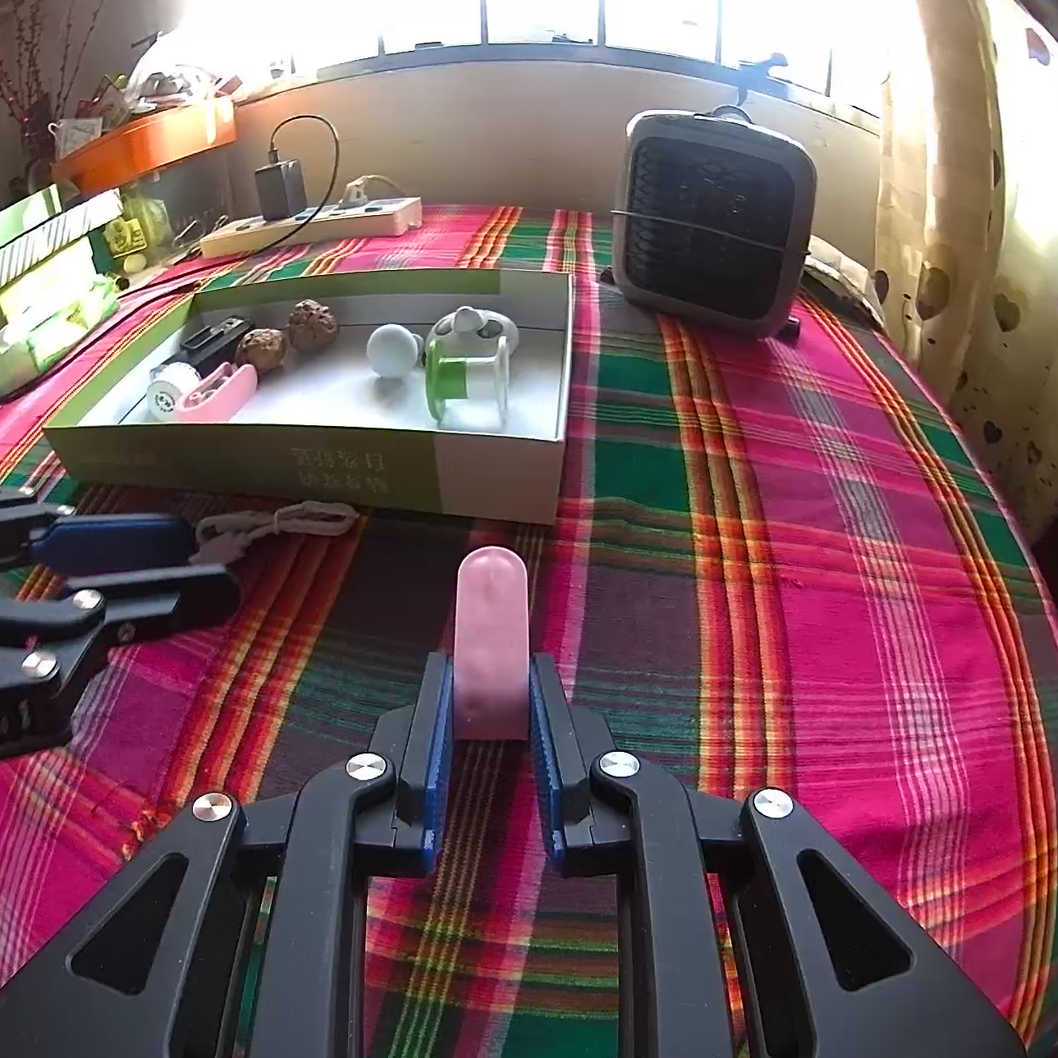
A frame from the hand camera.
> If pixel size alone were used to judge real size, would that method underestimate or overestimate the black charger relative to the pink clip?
Underestimate.
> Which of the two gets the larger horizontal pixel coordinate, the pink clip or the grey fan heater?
The grey fan heater.
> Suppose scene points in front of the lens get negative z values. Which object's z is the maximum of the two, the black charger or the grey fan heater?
The grey fan heater.
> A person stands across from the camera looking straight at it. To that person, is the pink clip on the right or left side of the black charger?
Left.
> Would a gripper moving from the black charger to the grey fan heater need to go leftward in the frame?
No.
